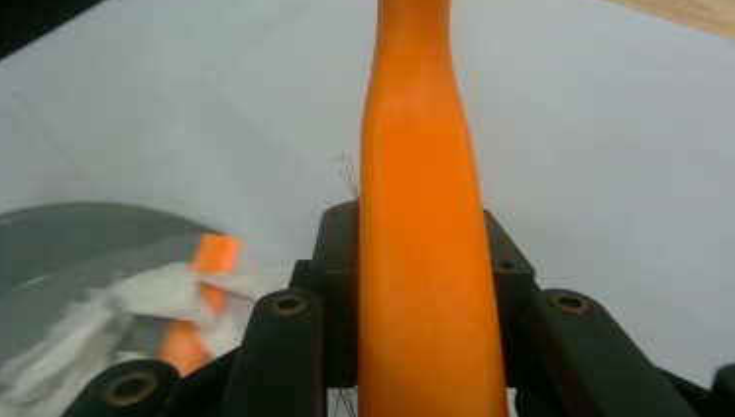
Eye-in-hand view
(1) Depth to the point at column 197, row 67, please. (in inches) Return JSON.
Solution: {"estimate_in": 11.1}
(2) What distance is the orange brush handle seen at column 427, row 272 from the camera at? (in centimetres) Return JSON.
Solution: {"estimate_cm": 7.5}
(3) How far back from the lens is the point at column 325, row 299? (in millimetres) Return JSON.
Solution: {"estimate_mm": 78}
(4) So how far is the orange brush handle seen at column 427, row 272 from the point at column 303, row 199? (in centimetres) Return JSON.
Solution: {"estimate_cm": 14.8}
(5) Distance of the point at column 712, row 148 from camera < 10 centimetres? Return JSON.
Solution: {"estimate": false}
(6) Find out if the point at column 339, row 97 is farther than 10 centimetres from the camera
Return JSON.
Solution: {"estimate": true}
